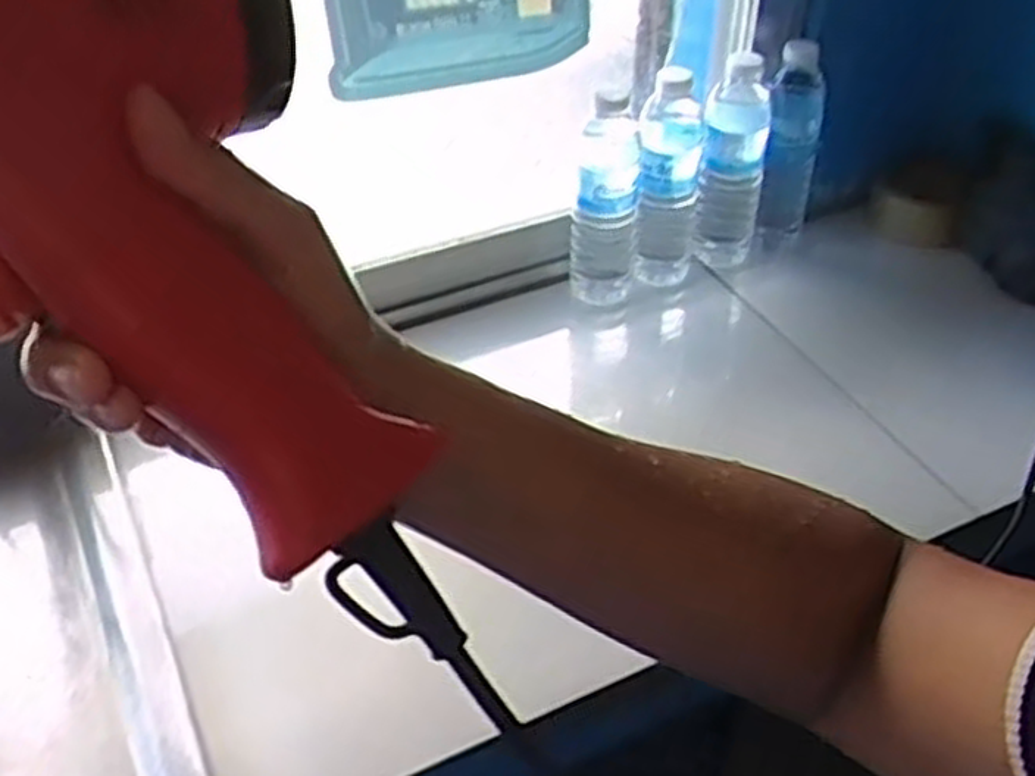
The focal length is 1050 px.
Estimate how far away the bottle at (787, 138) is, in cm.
101.1
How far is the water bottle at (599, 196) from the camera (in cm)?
97.8
